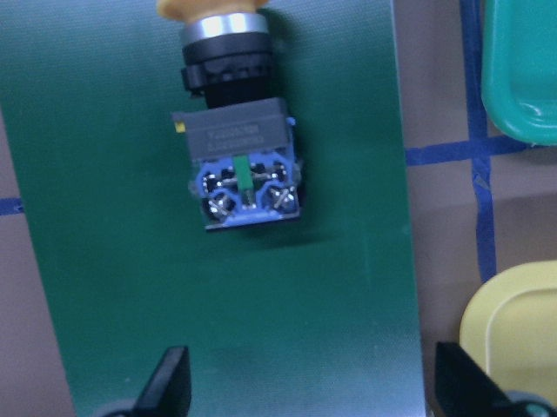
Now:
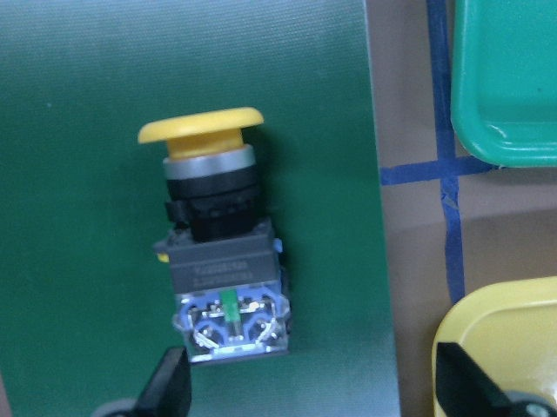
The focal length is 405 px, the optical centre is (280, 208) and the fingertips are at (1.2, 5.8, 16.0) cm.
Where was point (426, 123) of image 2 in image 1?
[457, 104]
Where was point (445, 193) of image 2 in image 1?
[476, 173]
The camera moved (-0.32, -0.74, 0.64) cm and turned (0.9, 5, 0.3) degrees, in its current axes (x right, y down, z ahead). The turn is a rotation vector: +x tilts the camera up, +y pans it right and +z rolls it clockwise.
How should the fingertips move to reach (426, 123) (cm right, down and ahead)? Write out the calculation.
Same point in image 1: (457, 104)
Lens distortion: small, but the point shifts too little to triangulate reliably
Estimated depth: about 21.1 cm
Right of the camera = (x - centre x) * depth / focal length = (426 - 280) * 21.1 / 405 = 7.6 cm
Down from the camera = (y - centre y) * depth / focal length = (123 - 208) * 21.1 / 405 = -4.4 cm
Offset = (right, down, depth) - fingertips = (7.6, -4.4, 21.1) - (1.2, 5.8, 16.0) = (6.4, -10.2, 5.1) cm
Between the fingers? no
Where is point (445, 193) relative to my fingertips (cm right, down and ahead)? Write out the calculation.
Same point in image 1: (476, 173)
Lens distortion: small
With the camera's turn undone = (476, 173) rotated by (-0.9, -5, -0.3) degrees = (434, 180)
Shift in y = 180 - 193 = -13 px
Pixels from centre = 180 - 208 = -28 px
Depth = (focal length * move down - pixels from centre * move ahead) / shift = (405 * (-0.74) - (-28) * 0.64) / (-13) = (-299.7 - (-17.92)) / (-13) = -281.78 / (-13) = 21.7 cm
Right of the camera = (x - centre x) * depth / focal length = (445 - 280) * 21.7 / 405 = 8.8 cm
Down from the camera = (y - centre y) * depth / focal length = (193 - 208) * 21.7 / 405 = -0.8 cm
Offset = (right, down, depth) - fingertips = (8.8, -0.8, 21.7) - (1.2, 5.8, 16.0) = (7.6, -6.6, 5.7) cm
Between the fingers? no
